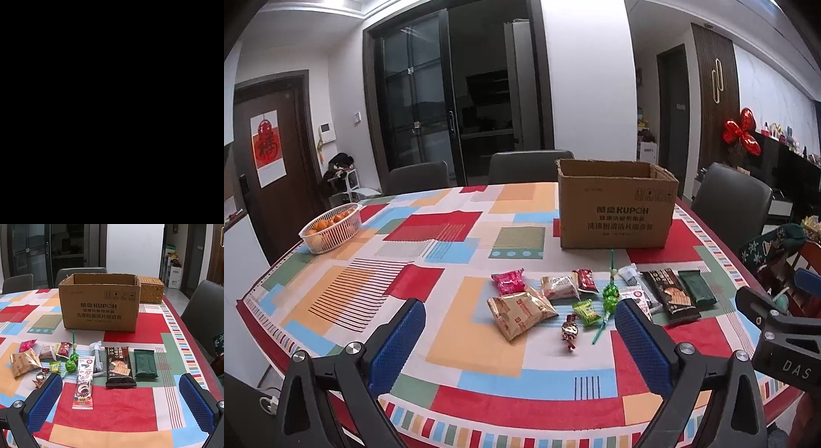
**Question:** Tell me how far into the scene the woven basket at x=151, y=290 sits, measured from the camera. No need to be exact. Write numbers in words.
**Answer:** sixty centimetres

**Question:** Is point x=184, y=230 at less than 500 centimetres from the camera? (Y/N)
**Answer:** Y

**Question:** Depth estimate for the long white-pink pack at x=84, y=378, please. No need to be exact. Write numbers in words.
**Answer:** twenty-eight centimetres

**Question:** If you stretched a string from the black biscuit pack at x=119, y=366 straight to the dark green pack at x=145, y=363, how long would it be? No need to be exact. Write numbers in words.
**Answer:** six centimetres

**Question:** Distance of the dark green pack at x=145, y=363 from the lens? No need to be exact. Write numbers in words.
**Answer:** thirty-two centimetres

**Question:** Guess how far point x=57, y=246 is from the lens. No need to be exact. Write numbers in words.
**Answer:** two hundred ninety-five centimetres

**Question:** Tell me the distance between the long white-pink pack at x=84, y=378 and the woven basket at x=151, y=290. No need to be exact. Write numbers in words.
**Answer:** forty-nine centimetres

